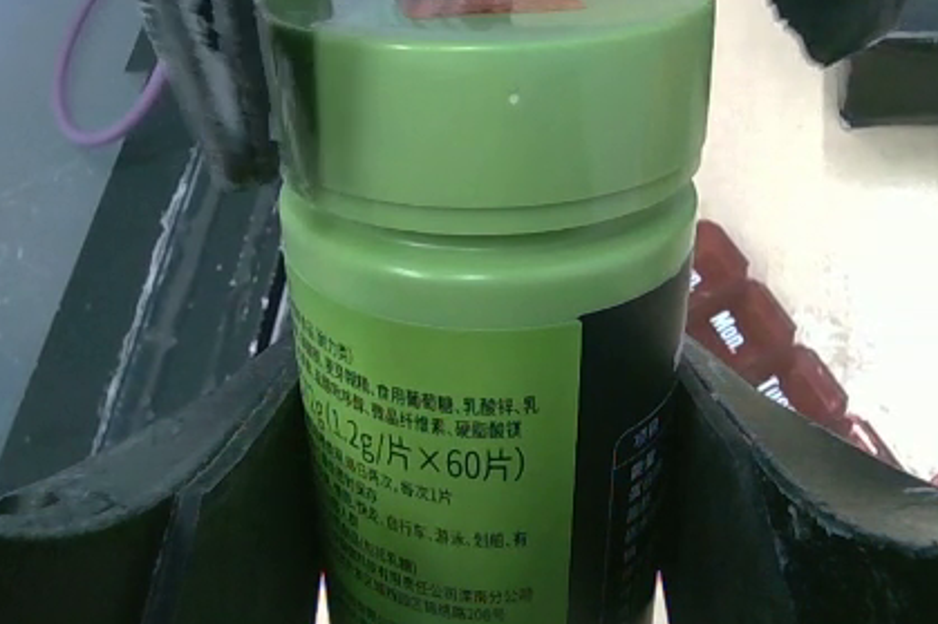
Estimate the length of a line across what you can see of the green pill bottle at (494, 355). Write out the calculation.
Actual size ~ 4.3 cm
Opposite edges: (298, 355), (677, 355)
Size in the image = 677 - 298 = 379 px
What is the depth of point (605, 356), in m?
0.091
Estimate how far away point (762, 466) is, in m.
0.088
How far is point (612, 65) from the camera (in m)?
0.077
